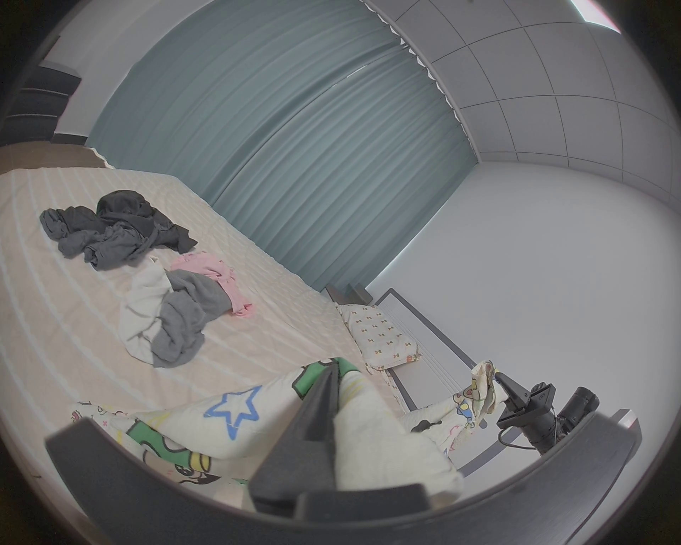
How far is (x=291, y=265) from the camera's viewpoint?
66.31 inches

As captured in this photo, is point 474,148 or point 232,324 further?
point 474,148

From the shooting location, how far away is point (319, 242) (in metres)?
1.68

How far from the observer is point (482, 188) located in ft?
5.12

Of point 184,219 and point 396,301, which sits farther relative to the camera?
point 396,301

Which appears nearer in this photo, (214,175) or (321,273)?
(214,175)

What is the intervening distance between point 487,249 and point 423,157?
44.41 inches

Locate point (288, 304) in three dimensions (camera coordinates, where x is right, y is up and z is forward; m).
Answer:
(-0.257, -0.165, 0.906)

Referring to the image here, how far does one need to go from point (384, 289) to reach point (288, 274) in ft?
3.17

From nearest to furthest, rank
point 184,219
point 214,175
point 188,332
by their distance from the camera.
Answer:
point 188,332, point 184,219, point 214,175

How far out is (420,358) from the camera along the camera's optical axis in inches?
42.58

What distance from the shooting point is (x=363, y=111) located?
1.28 metres

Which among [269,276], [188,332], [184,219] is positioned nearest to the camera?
[188,332]

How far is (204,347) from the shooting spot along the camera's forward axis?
35.6 cm

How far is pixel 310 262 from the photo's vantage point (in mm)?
1734

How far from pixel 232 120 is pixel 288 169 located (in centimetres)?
61.8

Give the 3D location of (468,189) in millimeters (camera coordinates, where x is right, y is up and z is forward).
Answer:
(1480, 951, 1725)

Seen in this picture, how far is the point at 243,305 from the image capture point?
0.57m

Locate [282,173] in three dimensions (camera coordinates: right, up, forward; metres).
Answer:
(-0.453, 0.795, 1.337)

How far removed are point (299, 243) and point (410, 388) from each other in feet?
4.67

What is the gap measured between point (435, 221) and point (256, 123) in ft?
6.38

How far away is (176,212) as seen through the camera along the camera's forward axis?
0.66 metres

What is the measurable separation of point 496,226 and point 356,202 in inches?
49.22
